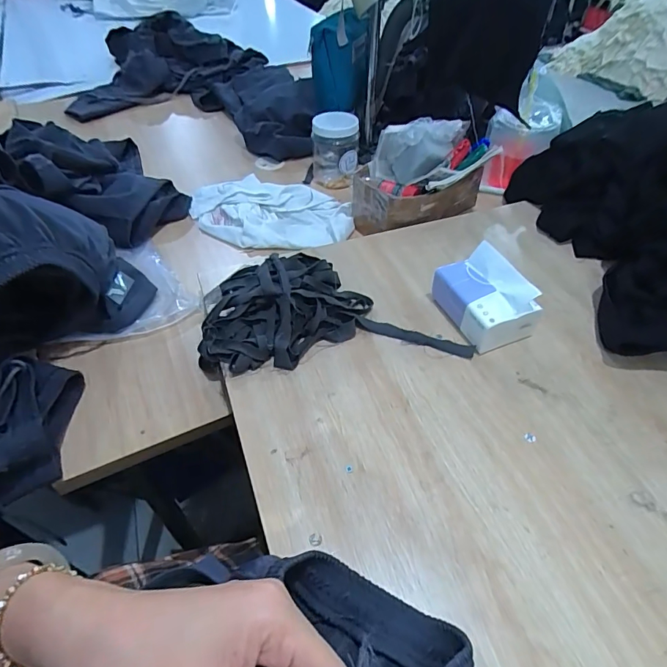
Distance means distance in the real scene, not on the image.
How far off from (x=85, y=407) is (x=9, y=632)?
39.7cm

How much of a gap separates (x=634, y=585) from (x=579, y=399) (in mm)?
193

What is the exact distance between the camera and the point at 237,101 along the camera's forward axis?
3.667 ft

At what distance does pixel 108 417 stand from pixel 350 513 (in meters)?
0.329

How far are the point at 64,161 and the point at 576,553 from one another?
0.943m

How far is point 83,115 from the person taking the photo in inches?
48.43

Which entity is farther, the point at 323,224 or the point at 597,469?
the point at 323,224

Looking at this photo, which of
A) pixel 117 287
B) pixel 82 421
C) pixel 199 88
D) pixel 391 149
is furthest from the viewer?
pixel 199 88

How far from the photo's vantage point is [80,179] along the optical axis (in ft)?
2.584

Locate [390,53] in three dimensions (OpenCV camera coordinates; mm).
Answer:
(111, -548, 856)

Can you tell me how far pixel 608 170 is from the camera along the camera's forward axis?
0.684m

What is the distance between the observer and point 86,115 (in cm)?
122.0

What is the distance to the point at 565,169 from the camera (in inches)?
29.21

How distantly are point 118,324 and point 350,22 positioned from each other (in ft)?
2.202

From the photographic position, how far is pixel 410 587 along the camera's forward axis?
0.383 m

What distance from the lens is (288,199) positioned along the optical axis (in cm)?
82.9

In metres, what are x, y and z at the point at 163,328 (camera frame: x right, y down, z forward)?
(-0.248, -0.008, 0.638)

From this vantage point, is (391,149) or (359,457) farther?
(391,149)

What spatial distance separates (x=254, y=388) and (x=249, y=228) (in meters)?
0.351

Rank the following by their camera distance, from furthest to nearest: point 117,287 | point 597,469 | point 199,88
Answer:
point 199,88
point 117,287
point 597,469

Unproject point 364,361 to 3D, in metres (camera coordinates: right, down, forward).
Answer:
(0.039, 0.036, 0.551)

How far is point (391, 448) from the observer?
474 millimetres

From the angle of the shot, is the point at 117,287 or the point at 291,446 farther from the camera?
the point at 117,287
